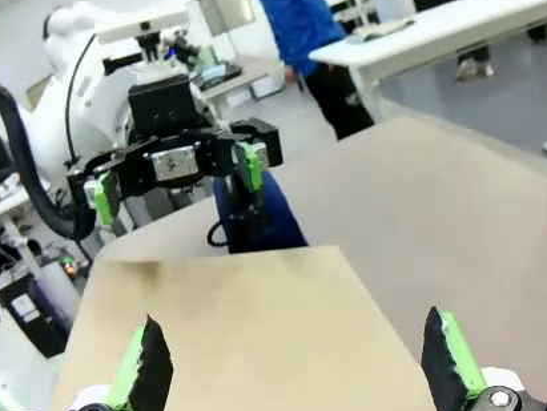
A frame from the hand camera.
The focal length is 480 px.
front-most of the point at (534, 9), the point at (475, 101):
The point at (534, 9)
extra depth of the point at (393, 101) over the point at (514, 148):
1.44 m
range to the point at (426, 33):
1.47 m
the point at (321, 36) depth:
2.13 m
